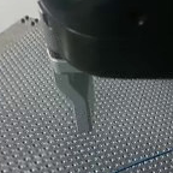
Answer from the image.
Q: Based on this photo, what's the distance between pixel x=115, y=160 and pixel x=48, y=169? [centimetres]
A: approximately 12.6 centimetres
Q: What is the distance between the camera and pixel x=125, y=135? [centimetres]
A: approximately 73.3 centimetres
Q: If I'm looking through this camera, how far away is pixel x=167, y=168? [centimetres]
A: approximately 66.5 centimetres
Q: I want to know how far pixel x=125, y=135 is from pixel x=130, y=155. [centimetres]
A: approximately 6.1 centimetres
Q: Using depth, how far is pixel x=28, y=144 from pixel x=167, y=168? [centimetres]
A: approximately 26.0 centimetres
Q: distance from camera to pixel x=42, y=53? [centimetres]
A: approximately 98.1 centimetres
Q: From where this photo was taken, how far away is pixel x=48, y=169? [centimetres]
A: approximately 62.2 centimetres
Q: At what distance from the camera does pixel x=28, y=144 appear? [centimetres]
A: approximately 66.8 centimetres
